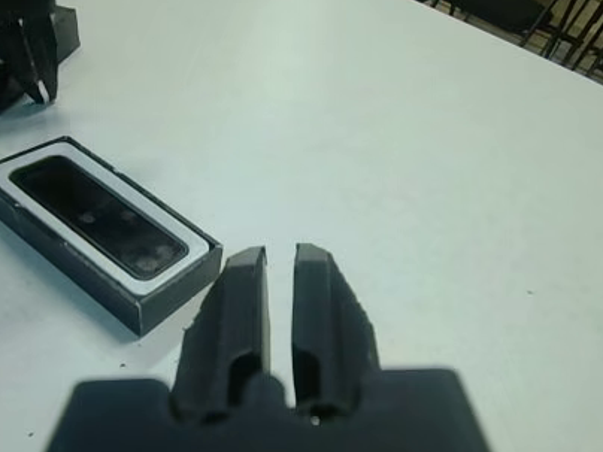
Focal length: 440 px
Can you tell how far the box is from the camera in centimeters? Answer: 19.2
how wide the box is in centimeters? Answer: 5.3
